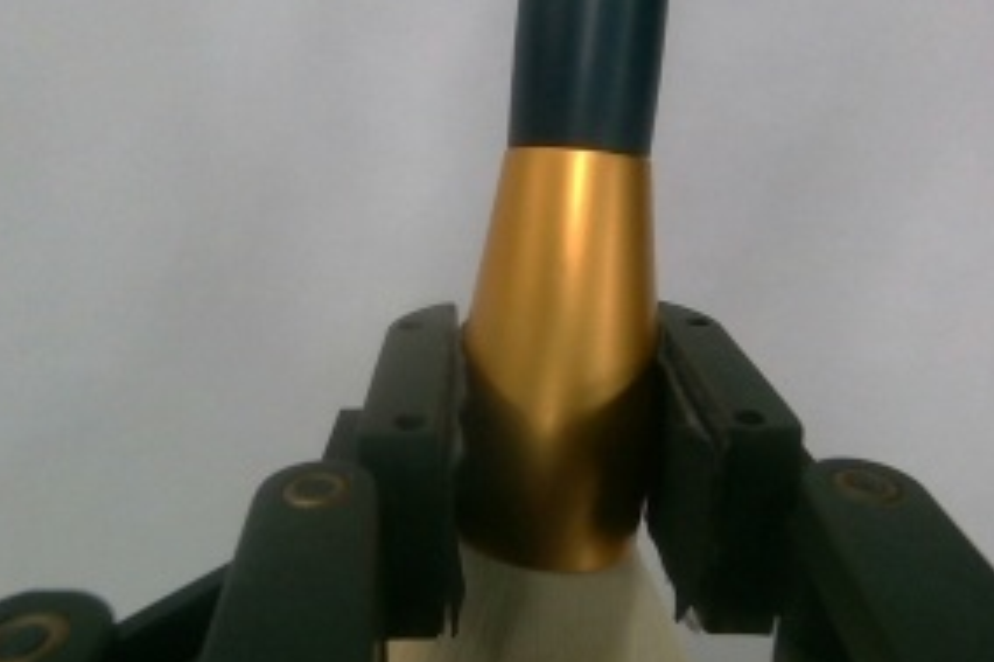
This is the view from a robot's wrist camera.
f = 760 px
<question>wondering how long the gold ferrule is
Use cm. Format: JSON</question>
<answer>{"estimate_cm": 4}</answer>
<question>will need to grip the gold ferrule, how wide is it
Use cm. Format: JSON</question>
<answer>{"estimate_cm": 2}</answer>
